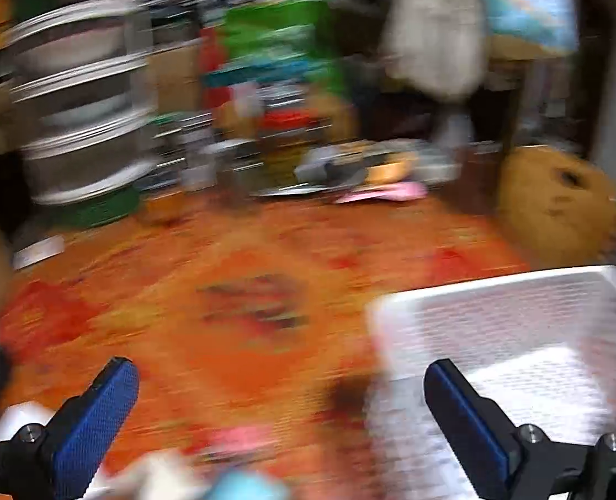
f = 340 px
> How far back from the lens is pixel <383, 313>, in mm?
214 millimeters
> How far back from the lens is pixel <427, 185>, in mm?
699 millimeters
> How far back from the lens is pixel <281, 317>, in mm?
380 millimeters
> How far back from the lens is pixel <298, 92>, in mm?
586 millimeters
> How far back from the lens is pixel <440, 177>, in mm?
711 millimeters
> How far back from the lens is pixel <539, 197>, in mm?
888 millimeters
